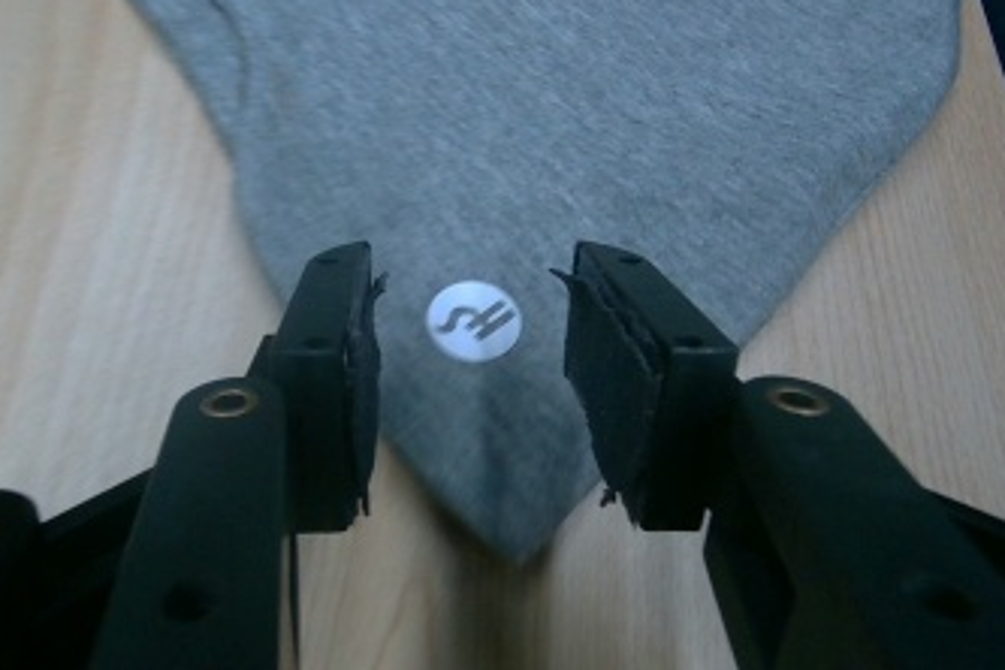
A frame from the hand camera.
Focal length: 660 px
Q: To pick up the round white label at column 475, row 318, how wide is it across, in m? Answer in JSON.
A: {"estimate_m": 0.018}
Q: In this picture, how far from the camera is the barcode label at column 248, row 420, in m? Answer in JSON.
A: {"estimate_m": null}
